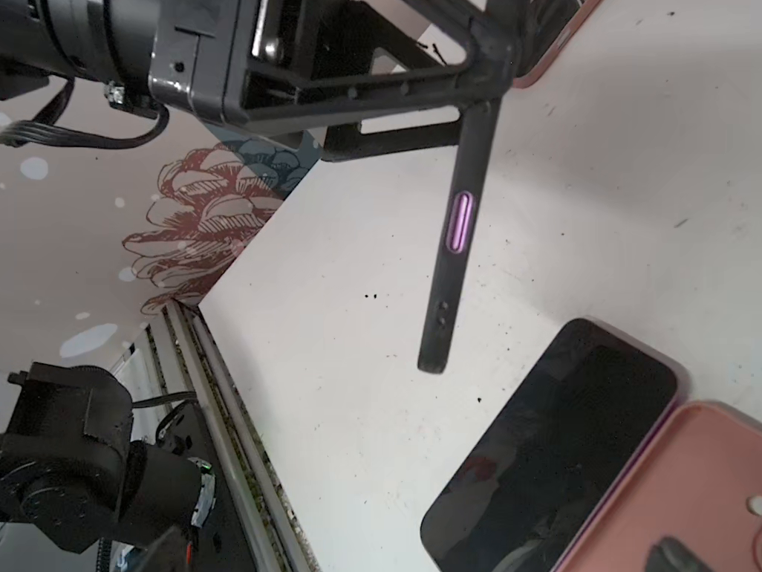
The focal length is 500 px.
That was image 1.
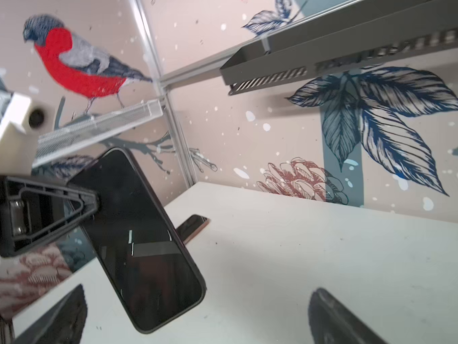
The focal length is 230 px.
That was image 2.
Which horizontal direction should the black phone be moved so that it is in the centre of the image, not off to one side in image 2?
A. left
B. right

B

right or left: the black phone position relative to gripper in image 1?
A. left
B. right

B

